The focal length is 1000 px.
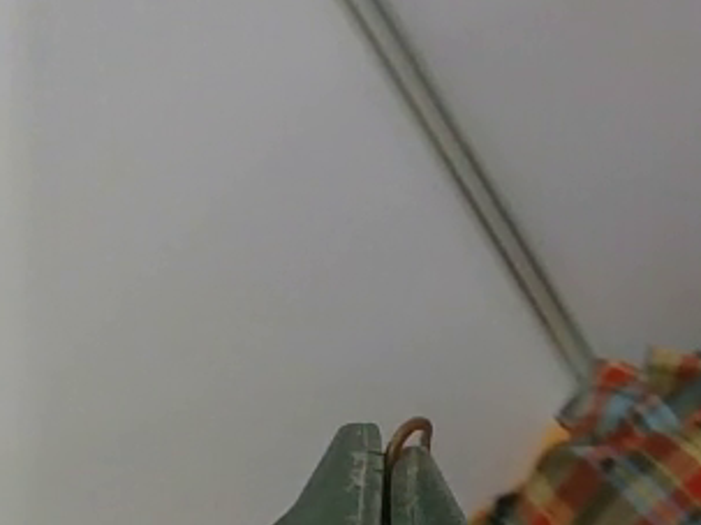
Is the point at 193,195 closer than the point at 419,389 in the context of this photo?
Yes

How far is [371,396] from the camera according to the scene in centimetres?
88.6

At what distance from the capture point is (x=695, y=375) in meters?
0.766

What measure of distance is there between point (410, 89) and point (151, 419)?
0.403 meters

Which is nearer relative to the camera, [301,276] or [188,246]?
[188,246]

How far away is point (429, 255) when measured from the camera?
0.959 m

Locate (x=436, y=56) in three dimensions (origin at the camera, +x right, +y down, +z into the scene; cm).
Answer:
(7.9, -18.6, 92.5)

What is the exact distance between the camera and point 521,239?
1.018 meters

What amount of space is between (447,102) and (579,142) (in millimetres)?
131

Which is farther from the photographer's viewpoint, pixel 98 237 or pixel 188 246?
pixel 188 246

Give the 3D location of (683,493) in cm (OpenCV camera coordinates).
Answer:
(23.5, 16.3, 68.4)

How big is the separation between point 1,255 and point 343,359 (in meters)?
0.312

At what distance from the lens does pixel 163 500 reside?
0.729 metres

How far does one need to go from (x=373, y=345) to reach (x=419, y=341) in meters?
0.062

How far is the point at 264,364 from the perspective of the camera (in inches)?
31.79

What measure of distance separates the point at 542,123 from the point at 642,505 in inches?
14.62

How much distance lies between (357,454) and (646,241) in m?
0.856

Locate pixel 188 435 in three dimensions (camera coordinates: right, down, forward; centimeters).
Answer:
(-12.1, 13.1, 75.1)

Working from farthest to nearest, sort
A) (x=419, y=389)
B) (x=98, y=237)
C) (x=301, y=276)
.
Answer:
(x=419, y=389)
(x=301, y=276)
(x=98, y=237)

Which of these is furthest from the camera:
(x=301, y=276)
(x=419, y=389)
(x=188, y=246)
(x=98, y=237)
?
(x=419, y=389)

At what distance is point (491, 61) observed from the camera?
0.897m

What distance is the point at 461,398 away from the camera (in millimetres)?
969

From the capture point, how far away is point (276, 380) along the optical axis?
81.3 centimetres
